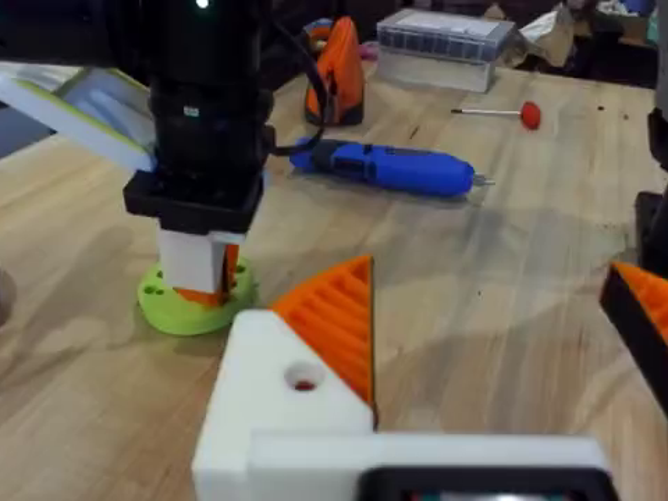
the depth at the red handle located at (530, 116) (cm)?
69.0 centimetres
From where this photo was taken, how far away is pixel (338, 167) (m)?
0.558 metres
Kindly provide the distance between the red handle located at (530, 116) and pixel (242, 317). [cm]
65.0 centimetres
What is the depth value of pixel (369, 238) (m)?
0.487 metres
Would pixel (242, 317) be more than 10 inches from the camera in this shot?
no
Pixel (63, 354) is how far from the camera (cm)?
37.9 centimetres
